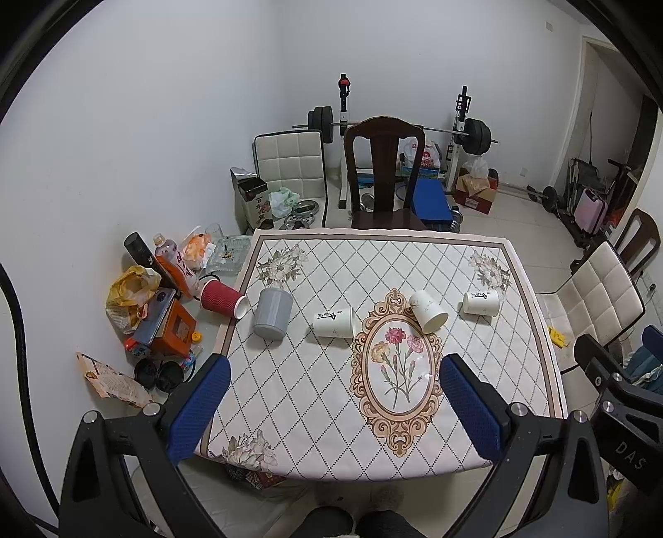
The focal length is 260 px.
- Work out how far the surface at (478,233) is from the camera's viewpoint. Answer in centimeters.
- 182.3 cm
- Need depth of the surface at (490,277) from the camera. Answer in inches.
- 26.2 in
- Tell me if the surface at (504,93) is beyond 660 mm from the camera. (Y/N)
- Y
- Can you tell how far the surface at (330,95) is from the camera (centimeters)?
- 171.7 cm
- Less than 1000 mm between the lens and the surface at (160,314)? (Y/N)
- Y
